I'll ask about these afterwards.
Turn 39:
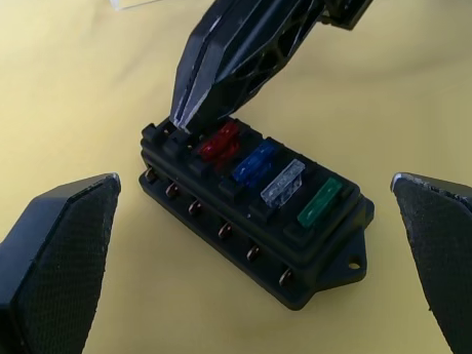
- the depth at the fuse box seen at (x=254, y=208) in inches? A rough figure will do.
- Roughly 5 inches.
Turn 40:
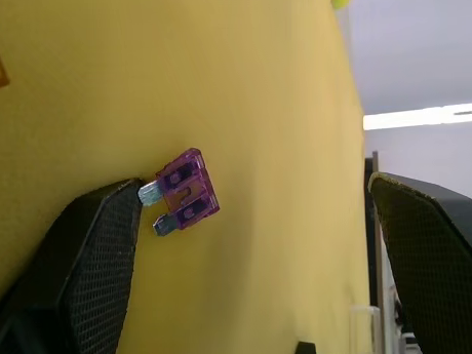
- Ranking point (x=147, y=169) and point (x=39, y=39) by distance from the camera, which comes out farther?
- That's point (x=147, y=169).
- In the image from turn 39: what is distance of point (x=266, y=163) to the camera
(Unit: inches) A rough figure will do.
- It's about 6 inches away.
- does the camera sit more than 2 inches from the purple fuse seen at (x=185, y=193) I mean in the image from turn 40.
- yes
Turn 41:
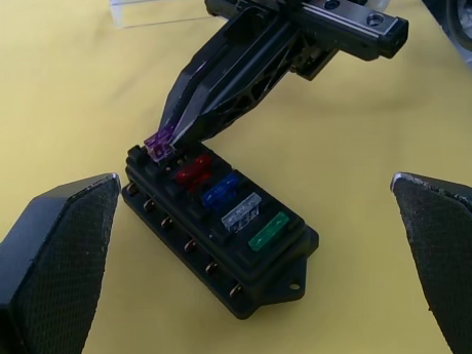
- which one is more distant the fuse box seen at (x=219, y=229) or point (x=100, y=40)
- Point (x=100, y=40) is further.
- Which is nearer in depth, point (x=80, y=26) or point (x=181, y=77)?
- I'd say point (x=181, y=77).
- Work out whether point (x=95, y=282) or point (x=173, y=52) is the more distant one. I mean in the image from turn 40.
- Point (x=173, y=52).
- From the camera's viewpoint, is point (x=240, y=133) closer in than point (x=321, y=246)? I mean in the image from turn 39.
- no
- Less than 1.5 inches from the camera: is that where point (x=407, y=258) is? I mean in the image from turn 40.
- no
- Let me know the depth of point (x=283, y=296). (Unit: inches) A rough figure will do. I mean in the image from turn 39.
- I'd estimate 6 inches.
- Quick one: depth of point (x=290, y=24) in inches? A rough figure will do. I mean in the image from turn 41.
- Point (x=290, y=24) sits about 7 inches away.
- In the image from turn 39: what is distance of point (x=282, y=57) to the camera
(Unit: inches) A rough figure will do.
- Estimated at 5 inches.
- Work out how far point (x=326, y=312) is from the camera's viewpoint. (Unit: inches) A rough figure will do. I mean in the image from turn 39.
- 6 inches.
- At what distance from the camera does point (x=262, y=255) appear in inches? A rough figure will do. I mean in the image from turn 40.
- About 6 inches from the camera.
